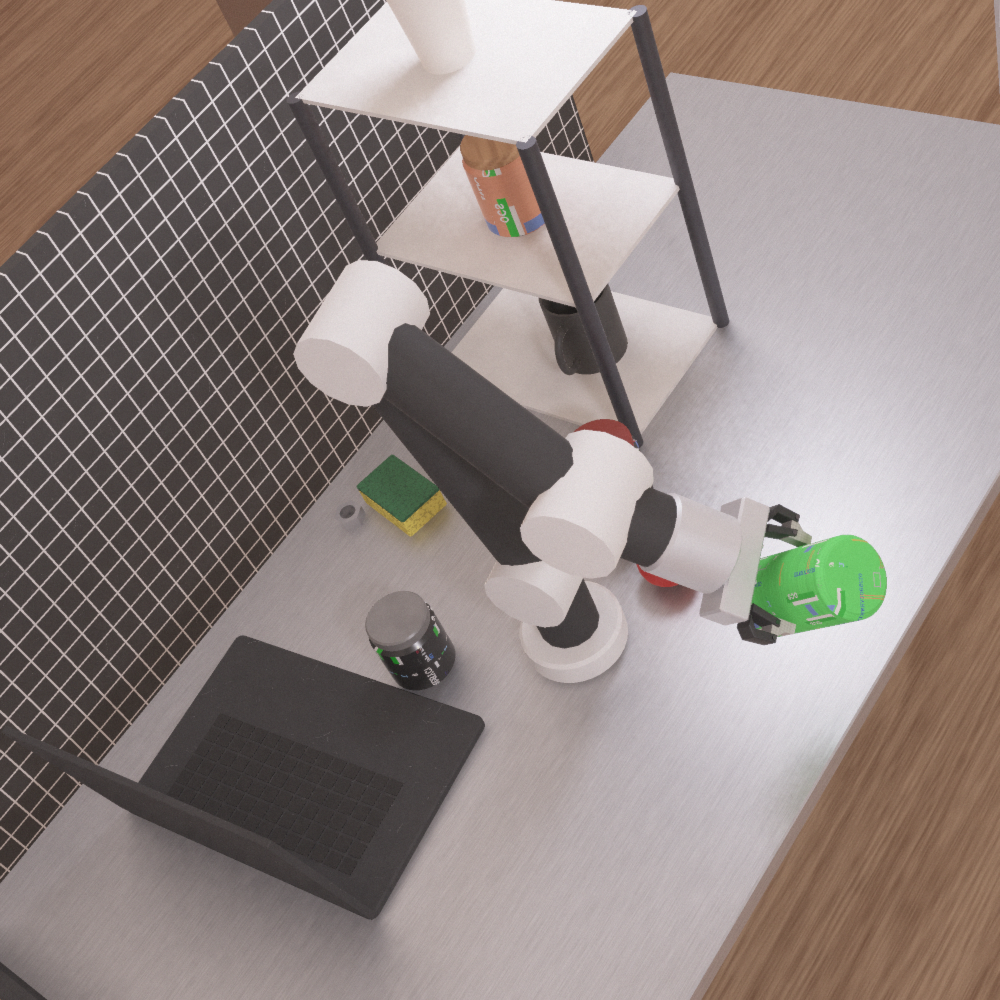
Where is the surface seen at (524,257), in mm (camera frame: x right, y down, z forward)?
(28, -277, 1695)

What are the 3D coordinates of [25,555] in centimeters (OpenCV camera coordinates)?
(-58.6, 6.9, 183.0)

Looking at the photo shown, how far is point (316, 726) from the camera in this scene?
1.649 m

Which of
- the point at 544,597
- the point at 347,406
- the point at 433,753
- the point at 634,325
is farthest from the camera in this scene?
the point at 347,406

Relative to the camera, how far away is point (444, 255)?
1741 mm

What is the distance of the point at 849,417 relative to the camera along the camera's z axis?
170.7cm

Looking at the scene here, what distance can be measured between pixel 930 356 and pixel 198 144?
92.8 cm

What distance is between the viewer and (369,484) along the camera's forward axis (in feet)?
5.990

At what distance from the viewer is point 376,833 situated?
1.539 m

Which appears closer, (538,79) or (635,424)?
(538,79)

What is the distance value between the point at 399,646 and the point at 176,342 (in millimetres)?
581

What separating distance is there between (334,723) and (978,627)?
129.9cm

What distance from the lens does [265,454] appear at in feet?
6.914

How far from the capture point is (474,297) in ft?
7.788

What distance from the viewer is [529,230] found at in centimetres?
170.8

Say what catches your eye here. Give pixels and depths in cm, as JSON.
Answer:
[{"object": "sponge", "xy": [401, 495], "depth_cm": 179.8}]

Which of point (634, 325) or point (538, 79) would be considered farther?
point (634, 325)

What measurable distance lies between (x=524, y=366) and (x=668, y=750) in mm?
606
